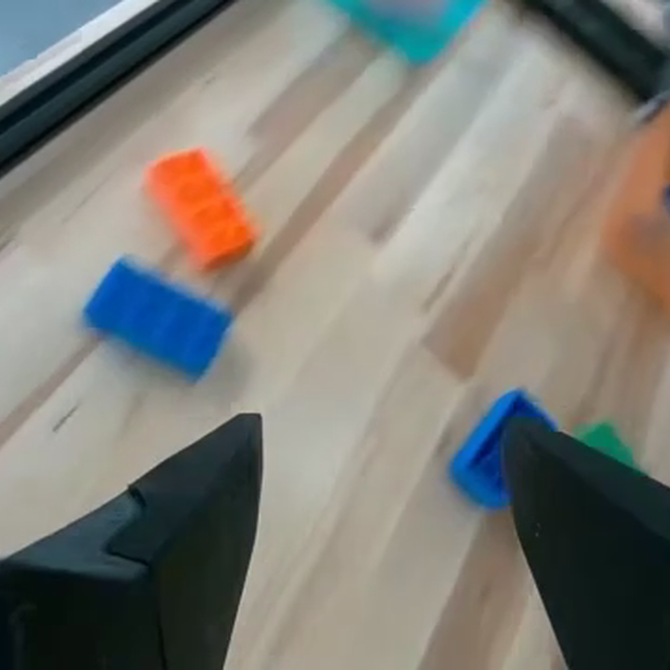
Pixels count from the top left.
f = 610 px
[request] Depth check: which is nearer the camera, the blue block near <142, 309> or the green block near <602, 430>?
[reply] blue block
